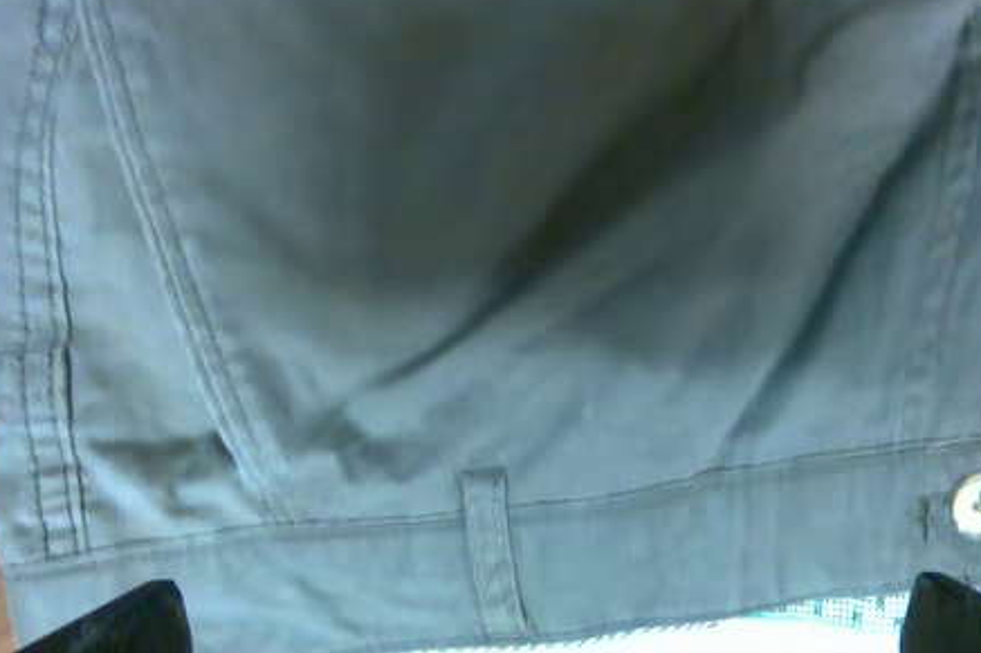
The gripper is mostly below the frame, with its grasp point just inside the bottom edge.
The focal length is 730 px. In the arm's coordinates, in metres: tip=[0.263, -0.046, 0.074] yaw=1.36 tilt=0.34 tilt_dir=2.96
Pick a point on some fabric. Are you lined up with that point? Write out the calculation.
Fabric: pixel (528, 295)
Going straight down, the gripper lands at: (543, 480)
Error right in the picture ~ -0.005 m
Error up in the picture ~ 0.046 m
Picture right, in the arm's axes = (cos(yaw), sin(yaw)) = (cos(1.36), sin(1.36)) = (0.209, 0.978)
Picture up, in the arm's axes = (-sin(yaw), cos(yaw)) = (-0.978, 0.209)
Move = error right * picture right + error up * picture up = -0.005 * (0.209, 0.978) + 0.046 * (-0.978, 0.209) = (-0.046, 0.005) m
Goal = tip + move = (0.263, -0.046) + (-0.046, 0.005) = (0.217, -0.041) m
Length of the move = sqrt((-0.046)**2 + 0.005**2) = 0.046 m
Lined up (within 0.02 m)? 0.046 >= 0.02, so no
